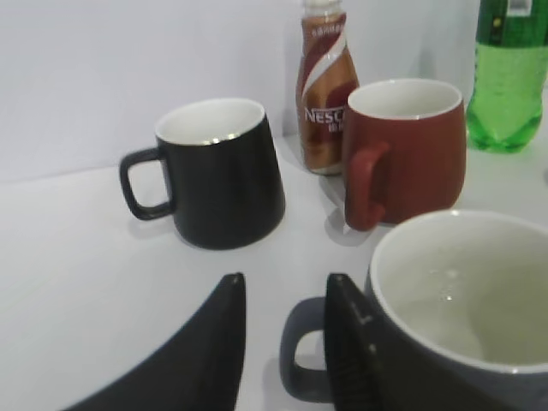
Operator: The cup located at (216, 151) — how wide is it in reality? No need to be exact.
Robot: ~112 mm
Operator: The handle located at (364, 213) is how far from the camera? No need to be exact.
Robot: ~270 mm
